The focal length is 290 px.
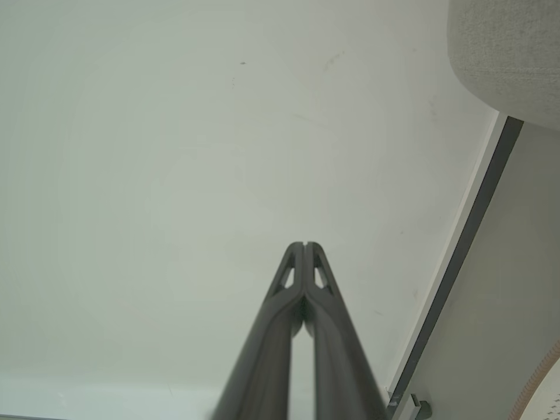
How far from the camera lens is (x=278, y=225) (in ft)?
2.275

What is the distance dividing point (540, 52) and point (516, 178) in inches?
20.60

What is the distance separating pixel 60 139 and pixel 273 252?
1.708 ft

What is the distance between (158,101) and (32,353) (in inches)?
37.06

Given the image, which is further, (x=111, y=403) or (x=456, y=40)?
(x=111, y=403)

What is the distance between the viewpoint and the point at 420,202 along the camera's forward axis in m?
0.645

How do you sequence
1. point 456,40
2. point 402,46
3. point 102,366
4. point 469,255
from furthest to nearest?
point 102,366
point 469,255
point 402,46
point 456,40

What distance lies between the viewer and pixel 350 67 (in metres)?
0.553

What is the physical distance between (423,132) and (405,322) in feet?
1.786

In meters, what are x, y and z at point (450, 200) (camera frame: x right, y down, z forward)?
(0.402, -0.023, 0.639)

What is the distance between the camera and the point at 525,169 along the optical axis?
56.4cm

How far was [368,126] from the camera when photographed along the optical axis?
1.940ft

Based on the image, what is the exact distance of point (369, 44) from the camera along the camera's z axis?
1.754ft

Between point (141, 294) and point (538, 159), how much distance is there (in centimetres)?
101.1

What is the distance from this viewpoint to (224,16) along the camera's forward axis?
0.537 meters

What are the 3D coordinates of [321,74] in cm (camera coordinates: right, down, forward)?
(8.0, -26.1, 56.1)

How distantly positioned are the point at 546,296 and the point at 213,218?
72.0cm

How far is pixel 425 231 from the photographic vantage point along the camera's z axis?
2.211 ft

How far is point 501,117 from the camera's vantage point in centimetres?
55.7

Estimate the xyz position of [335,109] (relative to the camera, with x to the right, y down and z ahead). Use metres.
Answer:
(0.112, -0.202, 0.584)

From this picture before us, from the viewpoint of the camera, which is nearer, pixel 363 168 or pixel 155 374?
pixel 363 168

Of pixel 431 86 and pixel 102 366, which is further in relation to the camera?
pixel 102 366

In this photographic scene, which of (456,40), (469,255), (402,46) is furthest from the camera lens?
(469,255)
